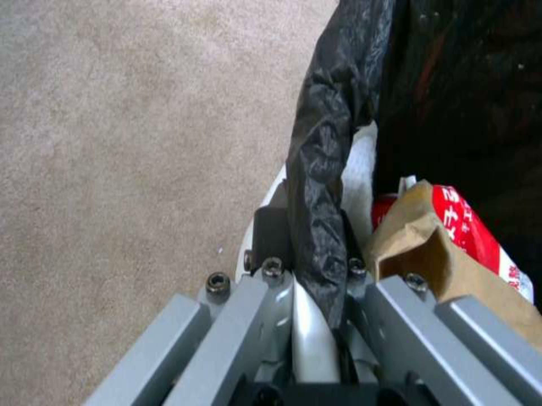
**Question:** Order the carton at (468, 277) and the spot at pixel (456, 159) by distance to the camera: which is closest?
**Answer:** the carton at (468, 277)

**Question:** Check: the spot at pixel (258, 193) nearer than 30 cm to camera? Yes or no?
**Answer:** no

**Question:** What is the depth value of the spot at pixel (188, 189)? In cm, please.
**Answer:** 45.1 cm

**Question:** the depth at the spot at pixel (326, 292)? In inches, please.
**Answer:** 3.4 in

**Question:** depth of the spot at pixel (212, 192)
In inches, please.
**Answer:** 18.3 in

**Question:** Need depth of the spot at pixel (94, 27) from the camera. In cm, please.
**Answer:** 49.1 cm

